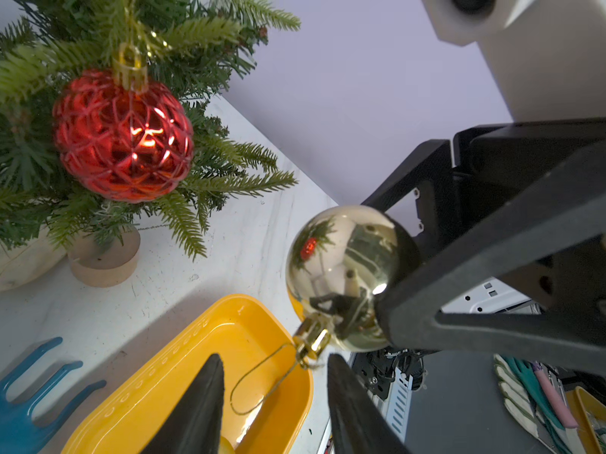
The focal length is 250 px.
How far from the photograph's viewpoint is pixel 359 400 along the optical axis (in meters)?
0.073

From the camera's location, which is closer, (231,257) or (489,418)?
(231,257)

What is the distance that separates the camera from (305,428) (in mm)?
353

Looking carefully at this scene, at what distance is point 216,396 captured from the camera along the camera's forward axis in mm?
82

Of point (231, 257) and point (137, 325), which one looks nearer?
point (137, 325)

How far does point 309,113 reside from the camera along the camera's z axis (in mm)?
674

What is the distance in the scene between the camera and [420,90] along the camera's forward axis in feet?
1.818

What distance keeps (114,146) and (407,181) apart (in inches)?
5.27

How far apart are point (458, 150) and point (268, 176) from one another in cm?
12.0

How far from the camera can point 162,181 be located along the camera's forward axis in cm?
10.8

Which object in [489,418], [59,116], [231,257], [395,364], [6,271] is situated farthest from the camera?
[489,418]

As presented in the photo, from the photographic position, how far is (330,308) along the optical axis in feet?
0.321

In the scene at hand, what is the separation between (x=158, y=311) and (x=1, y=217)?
9.36 inches

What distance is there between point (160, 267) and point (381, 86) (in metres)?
0.562

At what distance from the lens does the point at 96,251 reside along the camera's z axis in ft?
0.938

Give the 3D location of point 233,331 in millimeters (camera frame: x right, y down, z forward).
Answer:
(-103, 144, 369)

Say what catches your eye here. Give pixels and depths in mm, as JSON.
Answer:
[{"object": "shiny gold ornament", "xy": [341, 275], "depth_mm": 96}, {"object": "pale wooden stump", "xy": [105, 258], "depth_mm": 287}, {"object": "red faceted ornament", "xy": [123, 136], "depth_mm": 91}]

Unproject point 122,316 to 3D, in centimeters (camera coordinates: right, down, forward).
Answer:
(-23.0, 10.6, 30.7)
